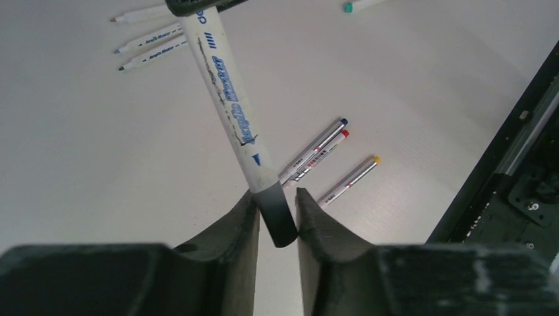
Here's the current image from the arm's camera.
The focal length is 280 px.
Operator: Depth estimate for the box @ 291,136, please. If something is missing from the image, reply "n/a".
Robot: n/a
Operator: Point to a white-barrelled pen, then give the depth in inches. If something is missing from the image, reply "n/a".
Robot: 227,99, 4.0 inches
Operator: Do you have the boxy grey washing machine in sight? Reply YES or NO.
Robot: NO.
